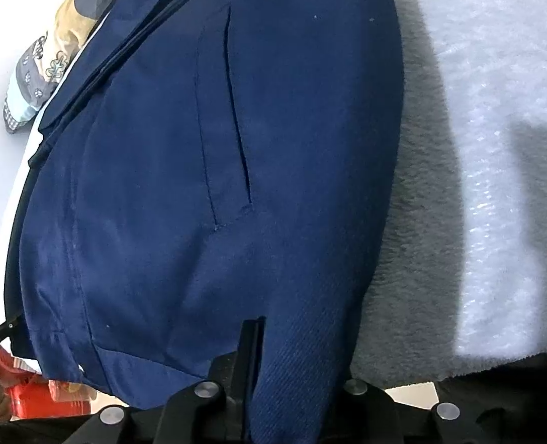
farther from camera: the spot at pixel column 100, row 221 than the spot at pixel column 346, row 434?
Yes

Range to the spot at pixel column 347, row 126? A rough figure will do.
Approx. 9 cm

Could you estimate how much farther the spot at pixel column 205, row 189 is from the camera than the spot at pixel column 482, row 359? A rough figure will do.
Approx. 6 cm

Say the depth of the spot at pixel column 334, row 357. A rough figure will do.
Approx. 8 cm

Please report the distance between the lens and the spot at pixel column 202, row 22. A rough figure will do.
Approx. 17 cm

